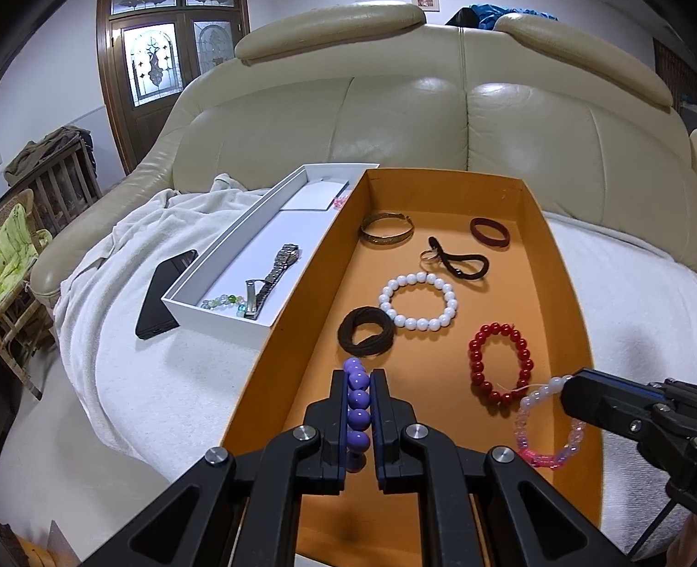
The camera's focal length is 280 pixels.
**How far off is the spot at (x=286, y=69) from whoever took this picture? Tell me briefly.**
The camera is 56.6 cm from the spot at (x=286, y=69).

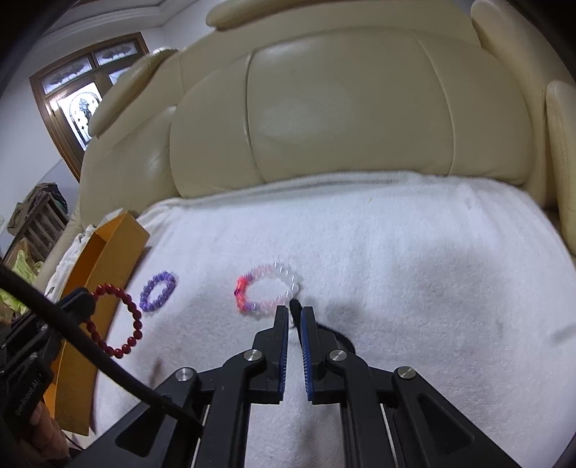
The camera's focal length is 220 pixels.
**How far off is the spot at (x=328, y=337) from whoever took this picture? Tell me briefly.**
The camera is 9.2 cm from the spot at (x=328, y=337).

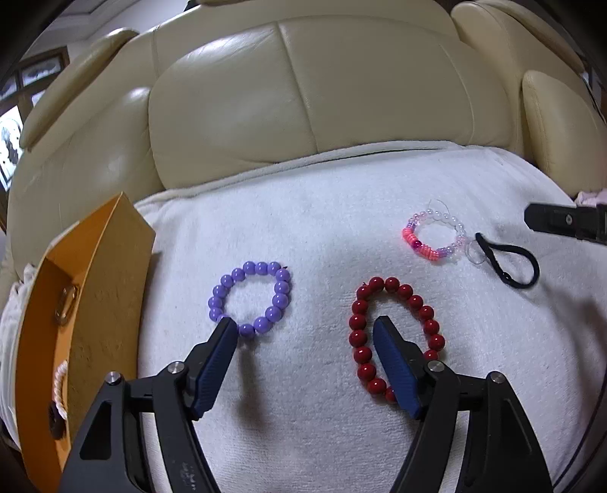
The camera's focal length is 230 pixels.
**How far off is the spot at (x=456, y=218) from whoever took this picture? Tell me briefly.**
The camera is 16.6 cm from the spot at (x=456, y=218).

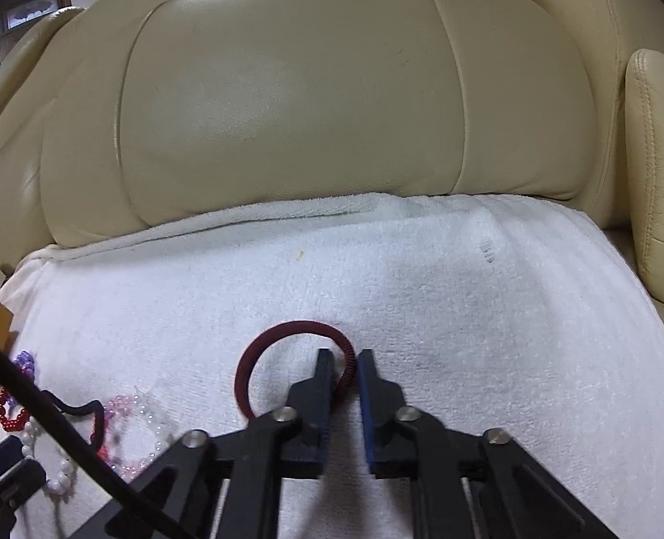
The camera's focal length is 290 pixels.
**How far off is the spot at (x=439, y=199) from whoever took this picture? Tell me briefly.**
The camera is 21.1 cm from the spot at (x=439, y=199).

